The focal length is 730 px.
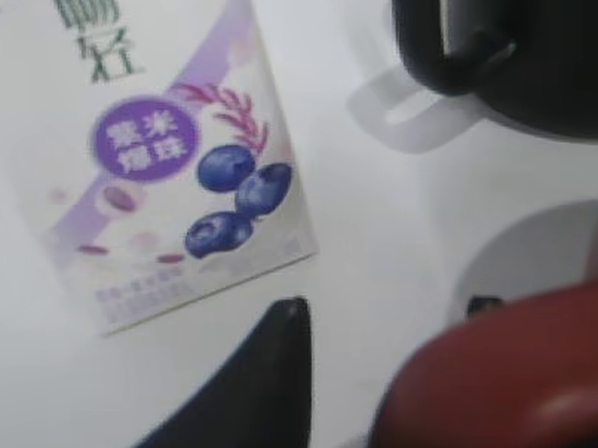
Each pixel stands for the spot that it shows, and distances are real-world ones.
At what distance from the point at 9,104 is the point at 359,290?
81mm

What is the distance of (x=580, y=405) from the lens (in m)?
0.069

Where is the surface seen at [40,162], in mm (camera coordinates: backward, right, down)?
(-138, -47, -11)

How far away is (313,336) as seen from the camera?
16.0 centimetres

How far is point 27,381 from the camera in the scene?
6.62 inches

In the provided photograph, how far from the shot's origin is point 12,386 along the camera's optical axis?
168 mm

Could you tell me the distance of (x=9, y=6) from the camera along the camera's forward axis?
4.65 inches

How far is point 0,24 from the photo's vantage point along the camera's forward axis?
4.72 inches

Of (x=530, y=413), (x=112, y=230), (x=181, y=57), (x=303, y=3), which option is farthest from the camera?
(x=303, y=3)

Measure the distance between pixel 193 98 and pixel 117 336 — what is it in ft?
0.206

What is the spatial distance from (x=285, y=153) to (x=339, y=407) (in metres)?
0.053

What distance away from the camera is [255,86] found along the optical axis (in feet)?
0.467

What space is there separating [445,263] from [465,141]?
0.043 metres

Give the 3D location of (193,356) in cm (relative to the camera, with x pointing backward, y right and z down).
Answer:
(-16.3, -2.2, 2.8)

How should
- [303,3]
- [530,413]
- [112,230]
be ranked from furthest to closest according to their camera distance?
[303,3], [112,230], [530,413]

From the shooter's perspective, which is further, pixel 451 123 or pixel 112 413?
pixel 451 123

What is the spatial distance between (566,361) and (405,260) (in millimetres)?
98

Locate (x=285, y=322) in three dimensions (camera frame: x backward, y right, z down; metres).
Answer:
(-0.108, -0.002, 0.014)

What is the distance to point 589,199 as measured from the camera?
17.2 centimetres

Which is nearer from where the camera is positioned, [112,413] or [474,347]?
[474,347]

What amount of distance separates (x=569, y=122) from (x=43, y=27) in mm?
128

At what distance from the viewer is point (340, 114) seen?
8.41 inches

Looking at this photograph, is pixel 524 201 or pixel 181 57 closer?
pixel 181 57
